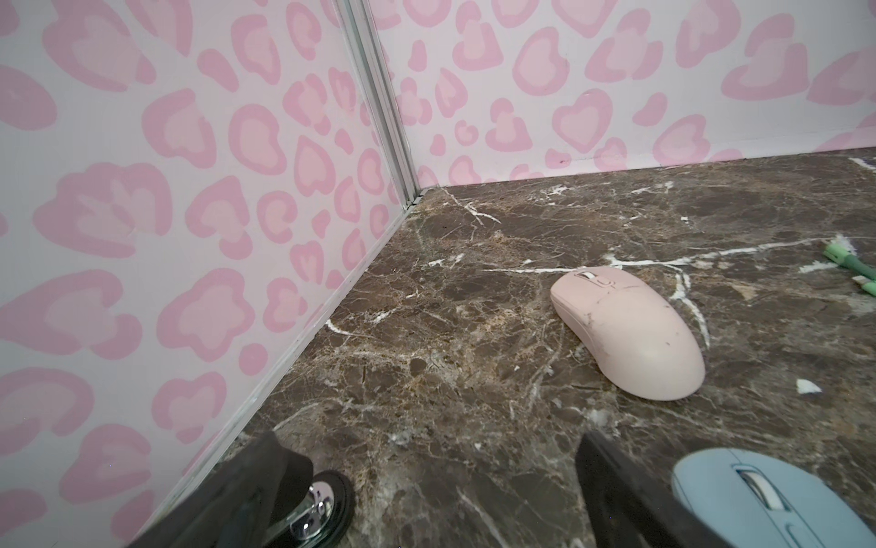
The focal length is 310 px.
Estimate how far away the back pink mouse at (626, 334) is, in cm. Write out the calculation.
True size ≈ 5.7 cm
Edges: (595, 359), (668, 303)
Apparent size = √((668 − 595)² + (359 − 303)²) = 92 px
Depth = focal length × true size / apparent size = 310 × 5.7 / 92 = 19.2 cm
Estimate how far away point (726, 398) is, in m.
0.180
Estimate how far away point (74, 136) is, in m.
0.227
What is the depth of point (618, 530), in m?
0.081
